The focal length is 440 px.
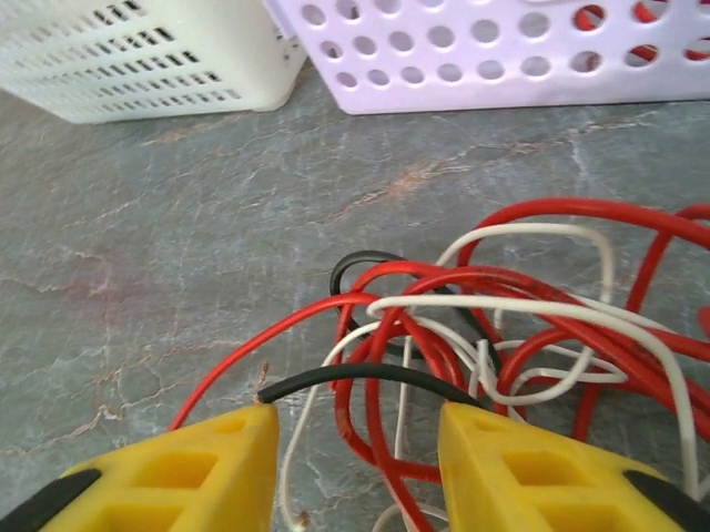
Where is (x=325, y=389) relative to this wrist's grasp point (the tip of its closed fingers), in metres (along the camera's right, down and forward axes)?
(-0.011, 0.006, 0.047)

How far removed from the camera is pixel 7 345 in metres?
0.216

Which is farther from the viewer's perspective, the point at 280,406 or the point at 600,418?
the point at 280,406

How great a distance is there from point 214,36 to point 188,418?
15.0cm

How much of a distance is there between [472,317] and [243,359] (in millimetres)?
84

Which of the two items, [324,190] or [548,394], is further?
[324,190]

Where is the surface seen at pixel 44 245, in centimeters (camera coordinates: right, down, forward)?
(-18.4, -1.0, 25.1)

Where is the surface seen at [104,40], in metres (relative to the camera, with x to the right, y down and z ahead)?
(-0.112, -0.097, 0.188)

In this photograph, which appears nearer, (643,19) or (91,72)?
(643,19)

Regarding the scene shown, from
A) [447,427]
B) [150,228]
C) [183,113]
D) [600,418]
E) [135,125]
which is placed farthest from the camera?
[135,125]

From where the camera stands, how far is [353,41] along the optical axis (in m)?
0.158

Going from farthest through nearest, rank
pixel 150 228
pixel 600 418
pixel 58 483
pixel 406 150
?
pixel 150 228 > pixel 406 150 > pixel 600 418 > pixel 58 483

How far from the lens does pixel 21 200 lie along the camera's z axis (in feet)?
0.956

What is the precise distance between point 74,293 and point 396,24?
0.197 m

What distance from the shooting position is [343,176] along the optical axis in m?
0.186

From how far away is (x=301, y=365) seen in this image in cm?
14.8

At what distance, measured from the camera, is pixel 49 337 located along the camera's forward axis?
207 millimetres

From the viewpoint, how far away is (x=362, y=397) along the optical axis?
13.4 centimetres

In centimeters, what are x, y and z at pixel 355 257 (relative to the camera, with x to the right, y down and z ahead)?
(-0.1, -0.2, 15.0)

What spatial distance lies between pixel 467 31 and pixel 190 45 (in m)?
0.114

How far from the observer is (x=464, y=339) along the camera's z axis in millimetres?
113

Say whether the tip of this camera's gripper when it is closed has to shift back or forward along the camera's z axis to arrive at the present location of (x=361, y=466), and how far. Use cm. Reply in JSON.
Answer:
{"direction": "forward", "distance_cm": 3.0}

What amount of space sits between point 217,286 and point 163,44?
0.346 ft

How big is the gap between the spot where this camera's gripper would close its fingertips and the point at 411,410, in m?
0.037

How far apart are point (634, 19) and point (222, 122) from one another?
0.198 metres

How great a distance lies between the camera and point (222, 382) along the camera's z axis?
0.512 ft

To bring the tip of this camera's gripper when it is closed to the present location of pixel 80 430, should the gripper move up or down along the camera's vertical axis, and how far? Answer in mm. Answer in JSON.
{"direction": "down", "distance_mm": 31}
